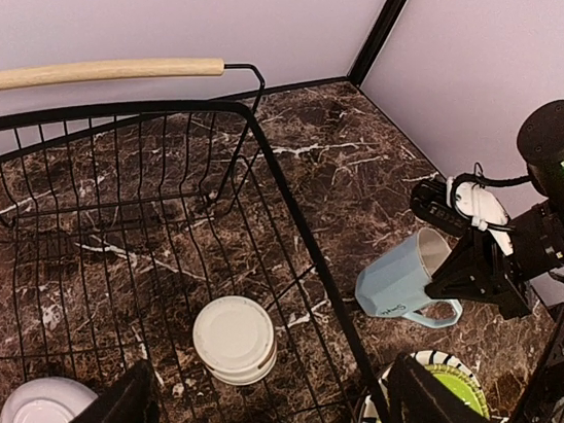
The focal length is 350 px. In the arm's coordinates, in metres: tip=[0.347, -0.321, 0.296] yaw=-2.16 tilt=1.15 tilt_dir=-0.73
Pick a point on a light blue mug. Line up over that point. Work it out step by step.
Light blue mug: at (390, 286)
Where the gripper would land: (192, 420)
Error right in the picture ≈ 0.189 m
Error up in the picture ≈ 0.133 m
Picture right, in the arm's axes = (cos(yaw), sin(yaw)) = (cos(-2.16), sin(-2.16)) = (-0.556, -0.831)
Picture up, in the arm's axes = (-sin(yaw), cos(yaw)) = (0.831, -0.556)
Move = error right × picture right + error up × picture up = 0.189 × (-0.556, -0.831) + 0.133 × (0.831, -0.556) = (0.005, -0.231) m
Goal = tip + move = (0.347, -0.321) + (0.005, -0.231) = (0.352, -0.552) m
Length of the move = √(0.005² + (-0.231)²) = 0.231 m
Lined up to begin with (within 0.02 m)? 0.231 ≥ 0.02, so no
